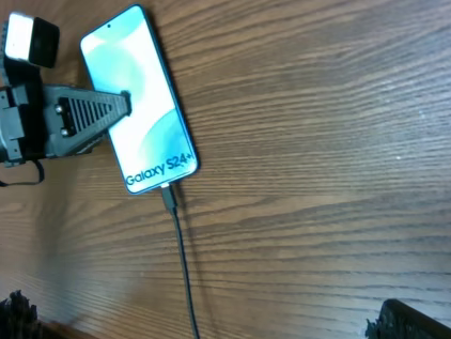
### Should the end effector go left or right so it's aligned with the phone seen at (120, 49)?
A) right
B) left
B

### Teleop check — nudging the hand 0.37 m forward, would it still be short of the phone?
A) No
B) Yes
A

